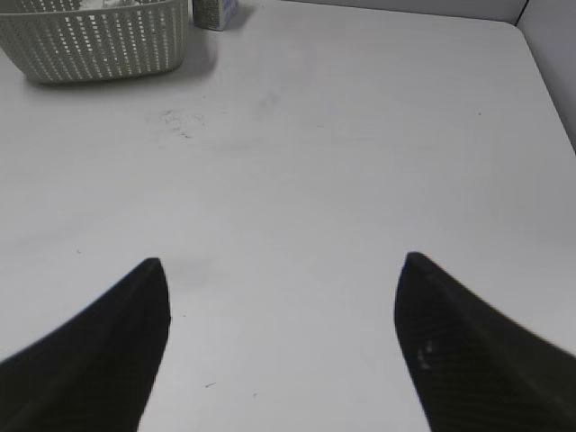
[request] Work out how far the point at [334, 391] is from the camera's viewpoint. (Unit: metres) Answer in JSON.
[reply] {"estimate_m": 0.300}
[request] Determine whether the point at [14, 146] is positioned farther from the camera than the point at [184, 285]. Answer in JSON.
[reply] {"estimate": true}
[request] Let me know the depth of the point at [271, 230]. (Unit: metres) Answer in JSON.
[reply] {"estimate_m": 0.386}
[request] What depth does the camera see the point at [217, 271] at? (Unit: metres) Answer in JSON.
[reply] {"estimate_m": 0.358}
[request] Range to the point at [196, 207]? (Unit: metres) Answer in JSON.
[reply] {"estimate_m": 0.400}
[request] How much distance separates the camera from the point at [109, 27]? (Unit: metres) Answer in JSON.
[reply] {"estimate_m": 0.450}
